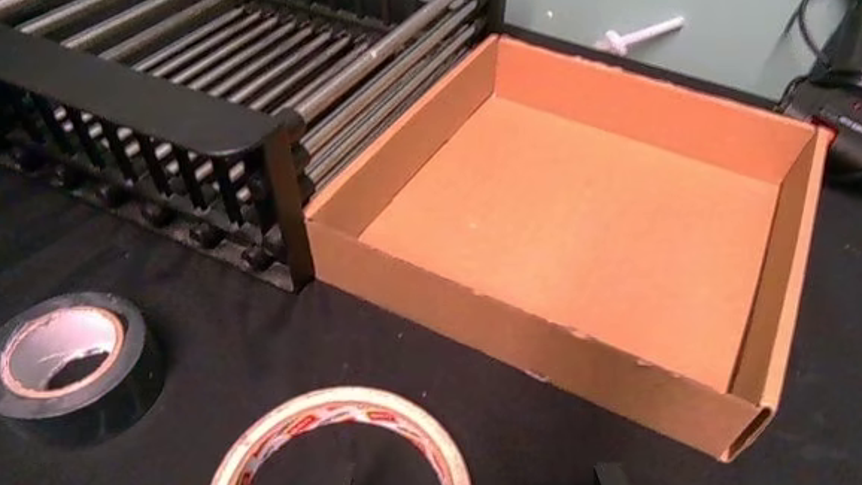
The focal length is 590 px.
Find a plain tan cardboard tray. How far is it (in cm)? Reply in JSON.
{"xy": [591, 223], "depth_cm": 31.5}
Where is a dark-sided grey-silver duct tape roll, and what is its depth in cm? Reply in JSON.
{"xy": [73, 351], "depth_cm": 24.7}
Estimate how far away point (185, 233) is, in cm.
29.6
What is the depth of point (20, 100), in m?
0.32
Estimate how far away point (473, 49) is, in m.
0.38
